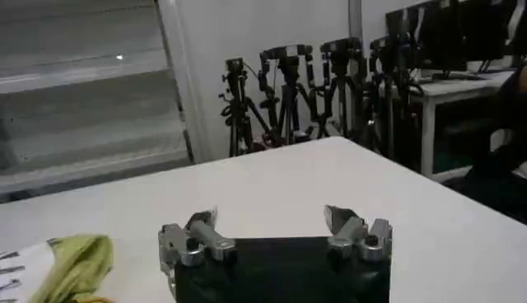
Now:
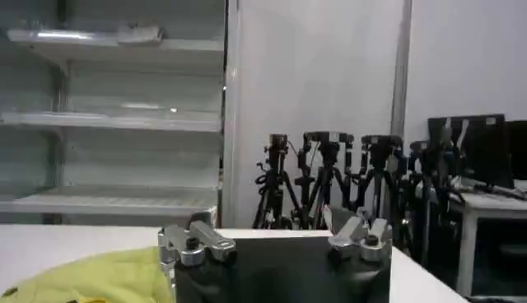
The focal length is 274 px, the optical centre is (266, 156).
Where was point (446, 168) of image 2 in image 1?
[405, 62]
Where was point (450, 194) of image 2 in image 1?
[409, 87]
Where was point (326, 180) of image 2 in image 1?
[291, 99]
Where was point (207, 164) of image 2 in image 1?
[165, 108]
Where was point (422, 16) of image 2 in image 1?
out of view
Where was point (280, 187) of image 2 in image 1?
[246, 114]
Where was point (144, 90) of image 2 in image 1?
[71, 37]
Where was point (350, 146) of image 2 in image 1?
[310, 58]
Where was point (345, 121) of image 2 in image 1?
[301, 32]
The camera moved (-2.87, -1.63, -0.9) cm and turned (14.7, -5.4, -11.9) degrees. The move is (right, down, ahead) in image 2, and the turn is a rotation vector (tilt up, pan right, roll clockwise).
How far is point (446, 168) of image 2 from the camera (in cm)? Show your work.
In image 1: (405, 62)
Lens distortion: small
With the camera's turn undone = (405, 62) rotated by (-14.7, 5.4, 11.9) degrees = (442, 165)
Disparity in x = 442 − 446 = -4 px, too small to triangulate
Estimated depth ≈ 128.1 cm
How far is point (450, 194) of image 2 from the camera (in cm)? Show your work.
In image 1: (409, 87)
Lens distortion: small
With the camera's turn undone = (409, 87) rotated by (-14.7, 5.4, 11.9) degrees = (445, 191)
Disparity in x = 445 − 450 = -5 px, too small to triangulate
Estimated depth ≈ 123.9 cm
